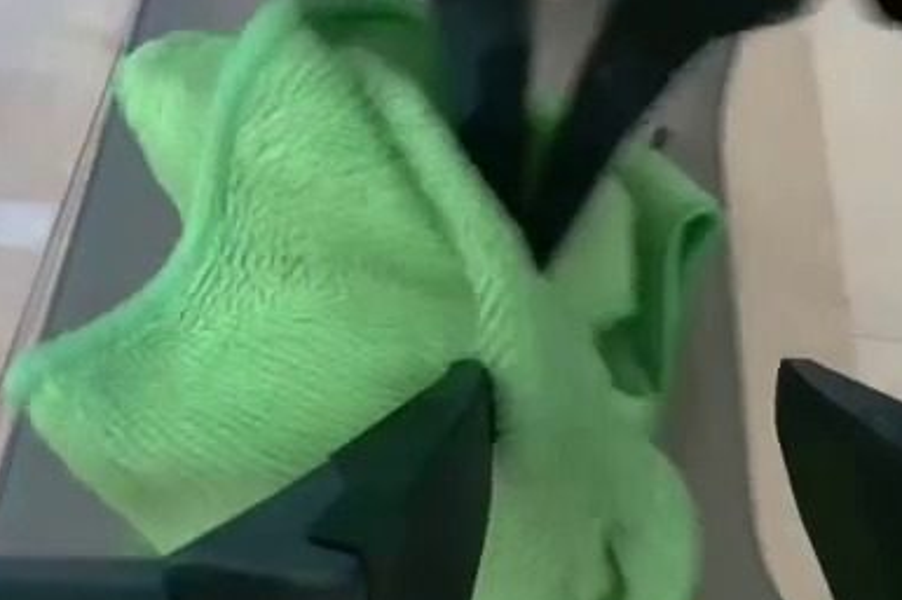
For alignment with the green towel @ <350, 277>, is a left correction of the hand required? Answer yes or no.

yes

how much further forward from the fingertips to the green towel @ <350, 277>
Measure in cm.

1.9

